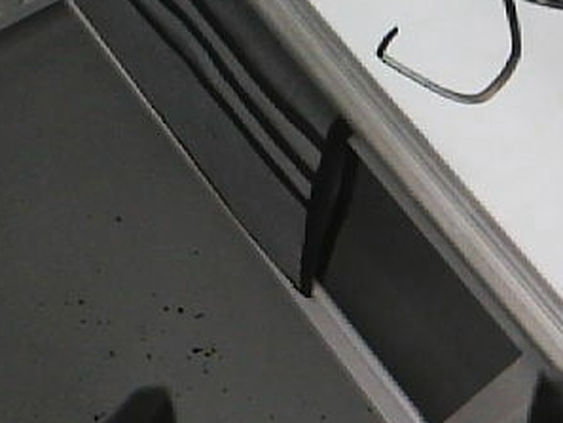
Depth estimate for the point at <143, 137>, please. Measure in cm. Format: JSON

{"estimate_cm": 126.0}

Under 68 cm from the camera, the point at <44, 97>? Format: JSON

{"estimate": false}

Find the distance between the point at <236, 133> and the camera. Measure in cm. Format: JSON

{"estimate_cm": 59.6}

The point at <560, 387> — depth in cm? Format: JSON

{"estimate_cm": 10.7}

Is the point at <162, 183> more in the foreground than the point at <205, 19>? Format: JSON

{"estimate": false}

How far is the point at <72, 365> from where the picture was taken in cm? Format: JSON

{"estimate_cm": 114.5}

